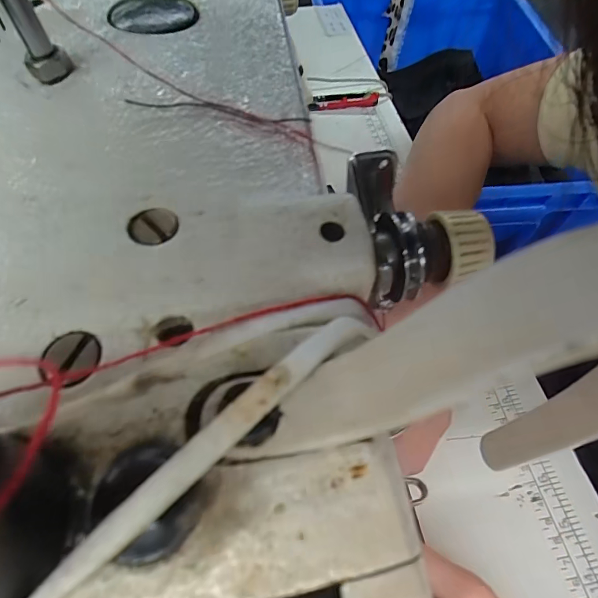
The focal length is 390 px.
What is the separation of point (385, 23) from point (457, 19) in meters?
0.149

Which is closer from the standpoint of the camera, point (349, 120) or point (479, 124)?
point (479, 124)

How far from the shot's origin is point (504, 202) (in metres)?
0.469

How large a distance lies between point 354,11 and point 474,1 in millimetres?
235

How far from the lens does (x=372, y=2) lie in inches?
29.14

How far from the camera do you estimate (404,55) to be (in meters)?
0.818

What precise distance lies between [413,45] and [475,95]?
0.601m

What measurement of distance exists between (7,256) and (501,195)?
0.499 m

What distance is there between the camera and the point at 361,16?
74.6cm

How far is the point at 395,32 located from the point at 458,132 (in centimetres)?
60.4

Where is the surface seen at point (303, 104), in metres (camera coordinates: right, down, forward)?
(0.006, -0.217, 0.442)

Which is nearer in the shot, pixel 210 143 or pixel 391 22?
pixel 210 143

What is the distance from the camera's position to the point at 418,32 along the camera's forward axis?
79.1 centimetres

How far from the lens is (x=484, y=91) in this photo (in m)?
0.321

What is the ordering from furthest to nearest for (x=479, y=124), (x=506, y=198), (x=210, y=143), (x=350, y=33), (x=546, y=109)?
1. (x=350, y=33)
2. (x=506, y=198)
3. (x=210, y=143)
4. (x=479, y=124)
5. (x=546, y=109)

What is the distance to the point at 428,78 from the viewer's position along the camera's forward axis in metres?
0.746

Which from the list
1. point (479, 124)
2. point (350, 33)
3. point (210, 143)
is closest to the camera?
point (479, 124)

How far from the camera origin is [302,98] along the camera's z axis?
0.435 metres

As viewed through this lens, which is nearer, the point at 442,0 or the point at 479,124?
the point at 479,124

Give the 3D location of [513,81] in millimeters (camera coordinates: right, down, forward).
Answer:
(165, -167, 303)

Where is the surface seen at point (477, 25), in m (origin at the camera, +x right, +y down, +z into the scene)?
(0.358, -0.547, 0.790)

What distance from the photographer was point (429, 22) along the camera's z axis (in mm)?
778

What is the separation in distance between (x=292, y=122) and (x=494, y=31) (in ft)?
2.160
